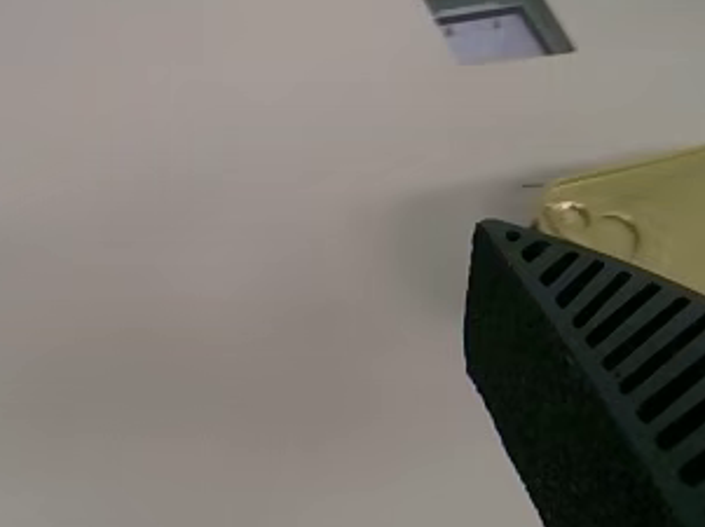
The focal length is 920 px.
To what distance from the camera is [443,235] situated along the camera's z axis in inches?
14.54

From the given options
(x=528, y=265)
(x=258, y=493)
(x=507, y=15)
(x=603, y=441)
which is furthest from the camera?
(x=507, y=15)

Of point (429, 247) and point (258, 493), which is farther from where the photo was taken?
point (429, 247)

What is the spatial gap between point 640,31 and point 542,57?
58mm

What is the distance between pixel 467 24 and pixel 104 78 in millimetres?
173

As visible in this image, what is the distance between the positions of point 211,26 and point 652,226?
20.3 centimetres

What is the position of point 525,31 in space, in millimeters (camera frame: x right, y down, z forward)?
(80, -110, 443)

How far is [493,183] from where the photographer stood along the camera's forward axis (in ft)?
1.27

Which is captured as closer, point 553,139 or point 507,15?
point 553,139

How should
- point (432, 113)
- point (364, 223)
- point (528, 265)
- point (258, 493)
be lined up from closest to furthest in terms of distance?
1. point (528, 265)
2. point (258, 493)
3. point (364, 223)
4. point (432, 113)

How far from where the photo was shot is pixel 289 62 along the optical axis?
1.316 ft

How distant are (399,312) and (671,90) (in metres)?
0.19

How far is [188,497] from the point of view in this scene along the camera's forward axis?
292mm

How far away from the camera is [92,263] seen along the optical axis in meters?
0.33

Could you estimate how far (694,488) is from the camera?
84 mm

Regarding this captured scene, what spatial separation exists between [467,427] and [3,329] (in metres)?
0.17

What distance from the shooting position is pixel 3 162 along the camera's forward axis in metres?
0.34

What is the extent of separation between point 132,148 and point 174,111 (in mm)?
26

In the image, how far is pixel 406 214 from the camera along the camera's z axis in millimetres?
370

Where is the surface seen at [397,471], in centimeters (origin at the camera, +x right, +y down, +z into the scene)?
(1.4, 7.0, 31.3)

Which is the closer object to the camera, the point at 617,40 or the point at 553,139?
the point at 553,139

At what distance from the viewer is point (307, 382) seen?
0.32 m

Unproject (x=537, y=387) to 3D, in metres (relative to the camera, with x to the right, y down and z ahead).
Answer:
(0.021, 0.014, 0.111)
